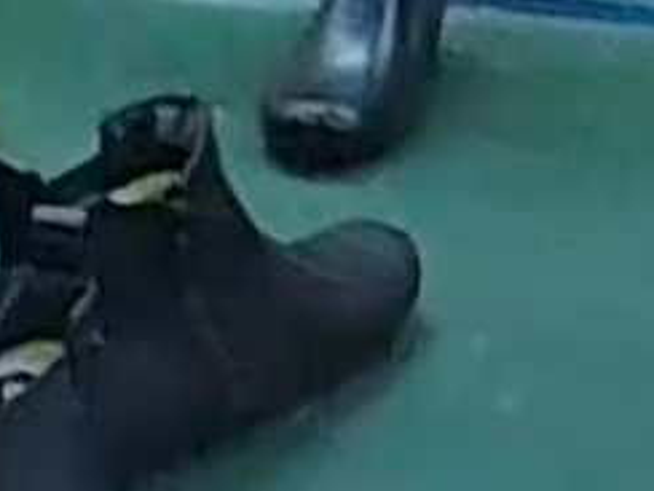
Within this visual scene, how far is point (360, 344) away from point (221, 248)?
0.111 metres

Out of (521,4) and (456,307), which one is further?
(521,4)

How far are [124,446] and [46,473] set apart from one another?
0.577 ft

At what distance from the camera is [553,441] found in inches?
35.34

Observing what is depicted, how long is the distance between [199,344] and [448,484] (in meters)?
0.126

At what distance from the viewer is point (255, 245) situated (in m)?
0.902

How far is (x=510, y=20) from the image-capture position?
55.07 inches

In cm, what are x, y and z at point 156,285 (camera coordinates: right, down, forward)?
(-6.6, 1.6, 82.1)

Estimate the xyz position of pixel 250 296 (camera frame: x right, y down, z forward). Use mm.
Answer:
(-32, 21, 877)

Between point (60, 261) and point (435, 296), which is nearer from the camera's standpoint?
point (60, 261)

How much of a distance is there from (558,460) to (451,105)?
1.407ft

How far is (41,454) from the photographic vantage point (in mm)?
615

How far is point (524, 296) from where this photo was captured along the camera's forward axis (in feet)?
3.225

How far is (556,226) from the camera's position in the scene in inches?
41.33

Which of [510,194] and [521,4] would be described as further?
[521,4]

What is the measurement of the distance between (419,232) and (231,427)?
0.207 m

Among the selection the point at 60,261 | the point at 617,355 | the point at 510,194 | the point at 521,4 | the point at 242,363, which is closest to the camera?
the point at 60,261

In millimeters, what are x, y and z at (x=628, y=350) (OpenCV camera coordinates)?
(139, 48, 961)

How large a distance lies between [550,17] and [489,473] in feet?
1.850

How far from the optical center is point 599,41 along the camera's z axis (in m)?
1.355

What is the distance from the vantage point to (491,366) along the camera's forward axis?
93.2cm

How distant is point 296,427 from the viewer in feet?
2.881

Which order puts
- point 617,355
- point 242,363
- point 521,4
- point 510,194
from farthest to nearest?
1. point 521,4
2. point 510,194
3. point 617,355
4. point 242,363
